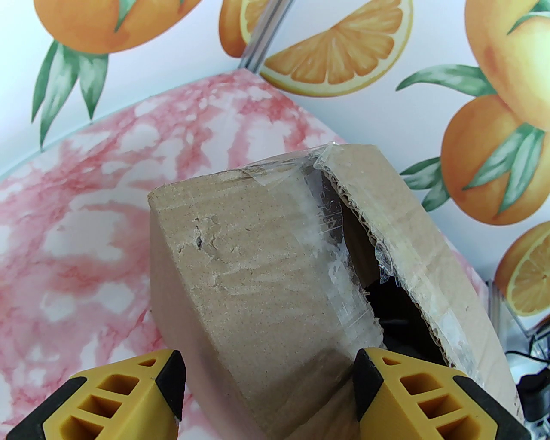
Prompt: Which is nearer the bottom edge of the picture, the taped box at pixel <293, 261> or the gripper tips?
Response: the gripper tips

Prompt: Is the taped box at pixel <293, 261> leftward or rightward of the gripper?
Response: right

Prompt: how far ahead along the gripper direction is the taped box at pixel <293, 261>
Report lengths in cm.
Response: 1.9 cm

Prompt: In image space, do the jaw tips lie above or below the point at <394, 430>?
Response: above

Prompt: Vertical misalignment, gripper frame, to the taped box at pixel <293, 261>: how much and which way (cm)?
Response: 2.6 cm up

